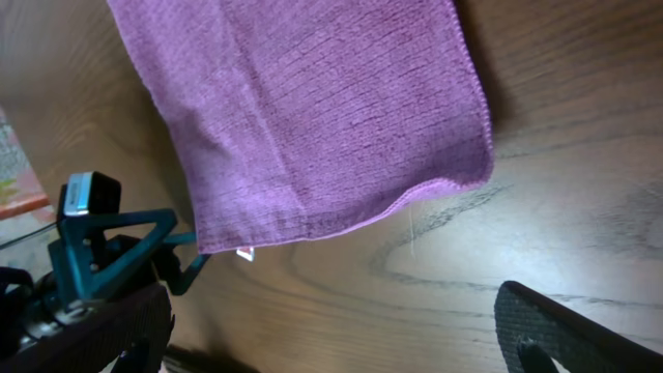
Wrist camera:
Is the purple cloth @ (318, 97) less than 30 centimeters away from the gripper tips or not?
Yep.
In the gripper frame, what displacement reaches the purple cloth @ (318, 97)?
0.7 centimeters left / 3.2 centimeters up / 14.8 centimeters forward.
